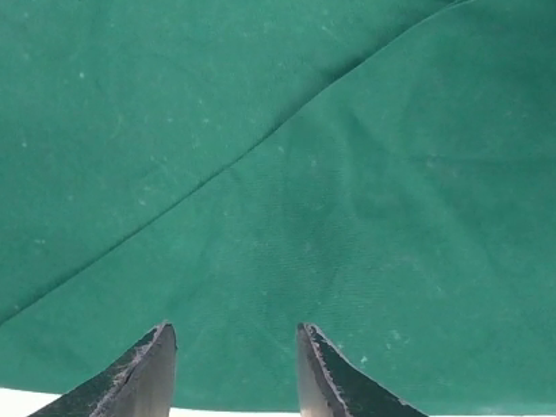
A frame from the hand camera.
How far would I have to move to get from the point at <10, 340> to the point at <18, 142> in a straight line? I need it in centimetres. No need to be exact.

10 centimetres.

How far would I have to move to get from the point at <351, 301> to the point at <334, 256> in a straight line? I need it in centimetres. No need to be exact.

3 centimetres.

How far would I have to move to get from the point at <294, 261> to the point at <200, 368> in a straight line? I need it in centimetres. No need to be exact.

8 centimetres.

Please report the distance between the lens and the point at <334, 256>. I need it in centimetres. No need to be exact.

30 centimetres.

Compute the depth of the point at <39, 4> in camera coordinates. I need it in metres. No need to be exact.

0.26 metres.

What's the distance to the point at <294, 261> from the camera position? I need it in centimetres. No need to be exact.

29 centimetres.

